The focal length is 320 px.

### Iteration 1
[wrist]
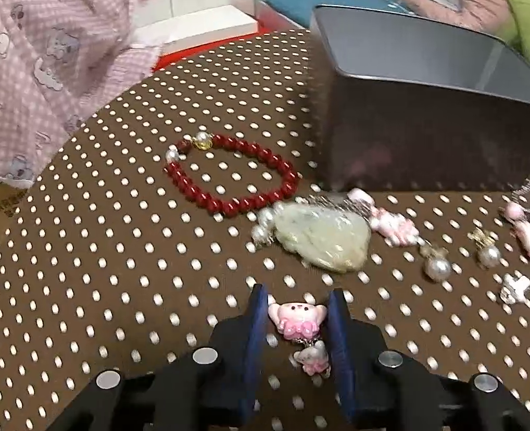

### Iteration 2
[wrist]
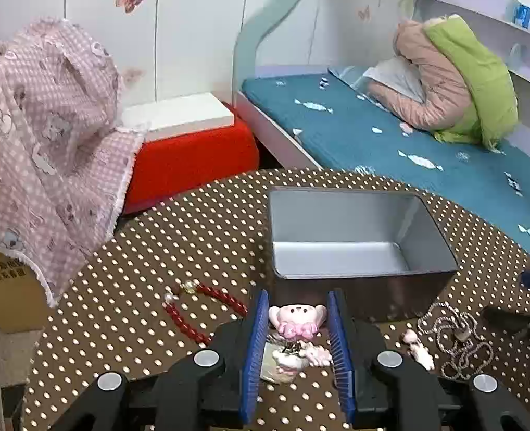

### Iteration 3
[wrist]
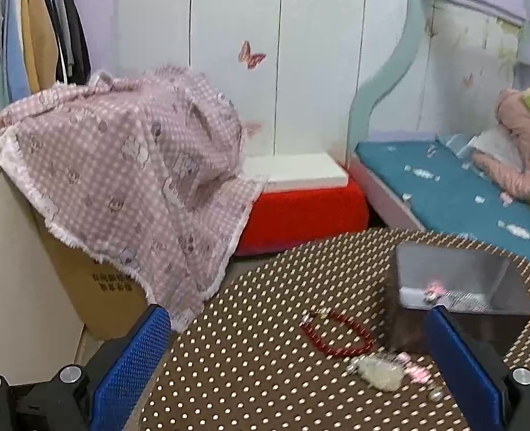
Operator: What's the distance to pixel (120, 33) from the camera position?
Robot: approx. 114.4 cm
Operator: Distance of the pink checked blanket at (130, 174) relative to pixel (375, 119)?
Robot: approx. 124.9 cm
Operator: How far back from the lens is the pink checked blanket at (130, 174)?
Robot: approx. 71.9 cm
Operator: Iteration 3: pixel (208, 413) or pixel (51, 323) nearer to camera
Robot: pixel (208, 413)
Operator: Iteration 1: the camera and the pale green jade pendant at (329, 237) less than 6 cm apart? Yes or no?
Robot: no
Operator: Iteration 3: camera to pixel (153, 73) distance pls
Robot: approx. 108.7 cm
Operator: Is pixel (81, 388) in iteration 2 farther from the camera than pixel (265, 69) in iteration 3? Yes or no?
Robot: no
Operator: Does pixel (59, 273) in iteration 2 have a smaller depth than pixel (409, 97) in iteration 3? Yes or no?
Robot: yes
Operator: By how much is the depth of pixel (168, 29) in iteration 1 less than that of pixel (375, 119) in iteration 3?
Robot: 46.2 cm
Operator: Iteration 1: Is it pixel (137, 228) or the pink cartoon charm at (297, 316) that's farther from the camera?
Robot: pixel (137, 228)
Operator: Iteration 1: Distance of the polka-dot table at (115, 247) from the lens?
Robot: approx. 14.6 cm
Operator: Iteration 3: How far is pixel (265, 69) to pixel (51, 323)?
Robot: approx. 133.0 cm
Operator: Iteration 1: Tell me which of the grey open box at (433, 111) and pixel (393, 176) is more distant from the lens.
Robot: pixel (393, 176)
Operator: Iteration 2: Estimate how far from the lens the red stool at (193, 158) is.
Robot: approx. 123.1 cm
